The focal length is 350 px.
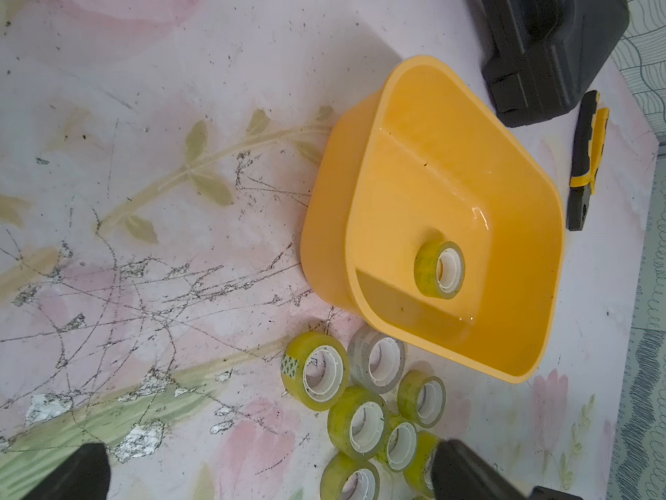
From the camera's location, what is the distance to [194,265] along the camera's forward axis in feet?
0.642

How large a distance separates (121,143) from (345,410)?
0.218 metres

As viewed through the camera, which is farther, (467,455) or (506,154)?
(506,154)

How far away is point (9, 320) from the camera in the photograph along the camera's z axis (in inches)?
5.42

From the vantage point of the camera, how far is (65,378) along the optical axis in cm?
15.2

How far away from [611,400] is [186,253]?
0.692 m

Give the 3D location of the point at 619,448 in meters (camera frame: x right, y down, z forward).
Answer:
(0.477, 0.318, 0.673)

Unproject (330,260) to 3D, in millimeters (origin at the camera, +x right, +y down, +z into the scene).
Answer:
(-3, 6, 202)

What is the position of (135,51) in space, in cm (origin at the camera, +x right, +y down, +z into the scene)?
(-10.8, -10.1, 17.7)

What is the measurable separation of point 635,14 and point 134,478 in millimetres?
766

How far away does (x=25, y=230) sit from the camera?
0.469 ft

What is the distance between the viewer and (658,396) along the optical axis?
669mm

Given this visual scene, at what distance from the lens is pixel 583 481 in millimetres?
551

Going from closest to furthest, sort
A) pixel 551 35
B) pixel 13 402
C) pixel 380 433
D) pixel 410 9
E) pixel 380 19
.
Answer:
pixel 13 402
pixel 380 433
pixel 380 19
pixel 410 9
pixel 551 35

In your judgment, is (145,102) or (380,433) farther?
(380,433)

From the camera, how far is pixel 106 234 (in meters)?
0.165

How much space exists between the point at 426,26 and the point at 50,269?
34.3 centimetres

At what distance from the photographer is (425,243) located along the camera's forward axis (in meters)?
0.326

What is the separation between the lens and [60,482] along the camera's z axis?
65mm

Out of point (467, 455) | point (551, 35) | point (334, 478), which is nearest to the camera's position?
point (467, 455)

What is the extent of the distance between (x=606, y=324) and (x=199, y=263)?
631mm

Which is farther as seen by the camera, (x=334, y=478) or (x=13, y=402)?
(x=334, y=478)

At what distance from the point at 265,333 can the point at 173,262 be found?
7.5 centimetres
